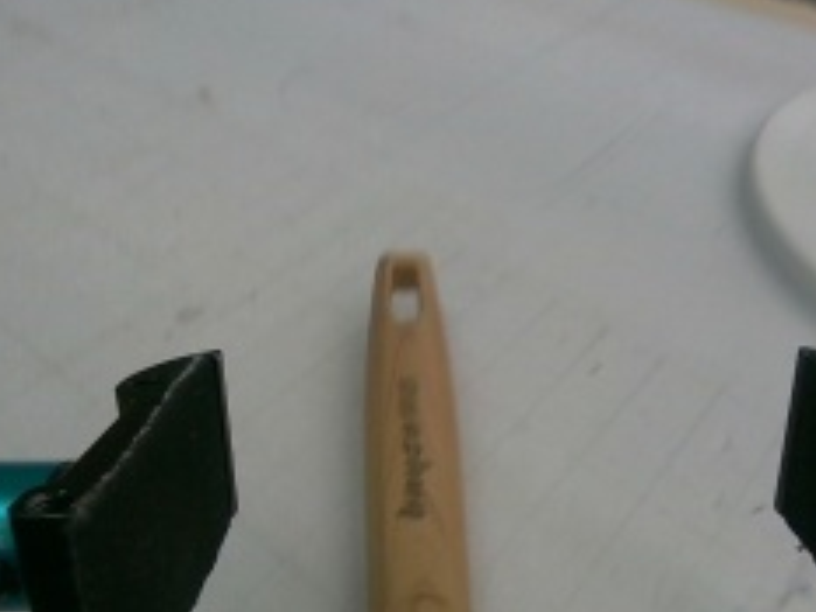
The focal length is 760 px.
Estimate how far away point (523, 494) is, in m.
0.196
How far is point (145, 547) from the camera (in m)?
0.075
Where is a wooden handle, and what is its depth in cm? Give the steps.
Pixel: (415, 477)
Opposite edges: (368, 472), (459, 468)
Size in the image = sqrt((459 - 368)**2 + (472 - 468)**2) = 91 px
Actual size ~ 2.1 cm
Distance from the camera = focal length * actual size / size in the image = 760 * 2.1 / 91 = 17.5 cm
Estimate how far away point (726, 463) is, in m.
0.204
